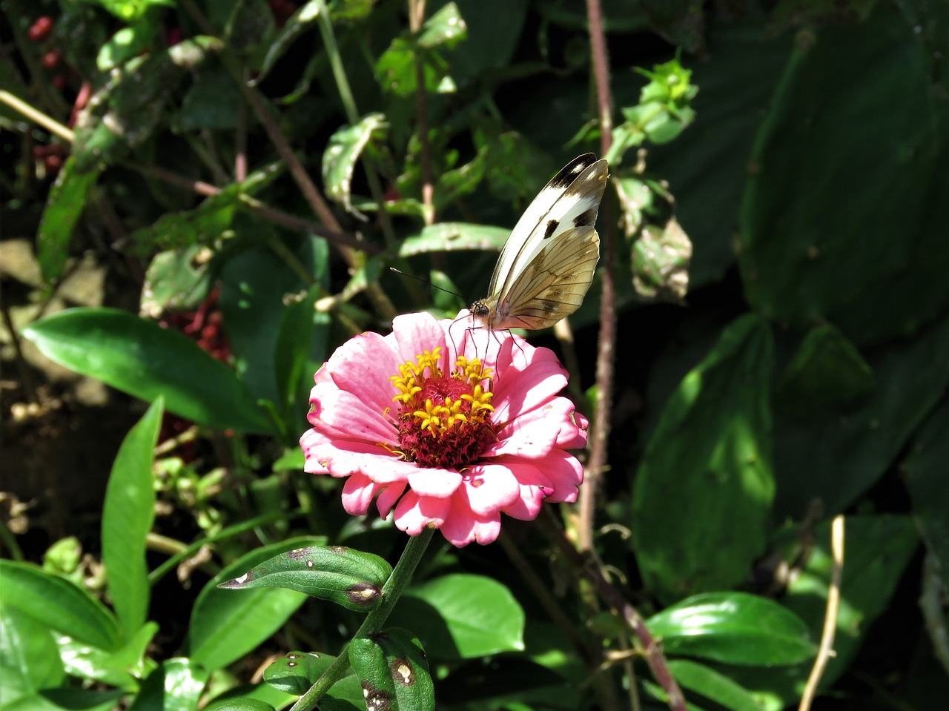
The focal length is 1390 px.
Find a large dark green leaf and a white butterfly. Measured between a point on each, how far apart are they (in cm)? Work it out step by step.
Large dark green leaf: at (709, 471), depth ≈ 41.3 cm
White butterfly: at (548, 253), depth ≈ 29.8 cm
Offset across the image ≈ 7.8 cm
Depth offset = 41.3 - 29.8 = 11.5 cm
Distance = √(offset across the image² + depth offset²) = √(7.8² + 11.5²) = 13.9 cm
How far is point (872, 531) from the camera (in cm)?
42.3
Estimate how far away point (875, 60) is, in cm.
42.8
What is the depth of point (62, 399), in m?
0.453
